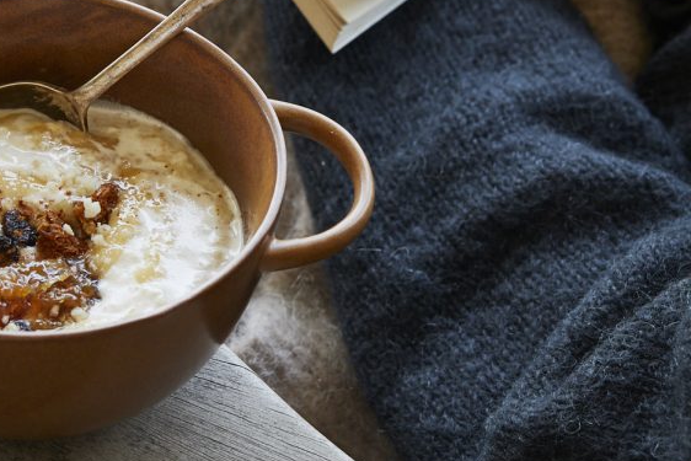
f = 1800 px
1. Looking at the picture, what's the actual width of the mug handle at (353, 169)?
28 millimetres
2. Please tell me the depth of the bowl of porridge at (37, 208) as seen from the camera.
468 millimetres
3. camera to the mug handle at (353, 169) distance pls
468 millimetres
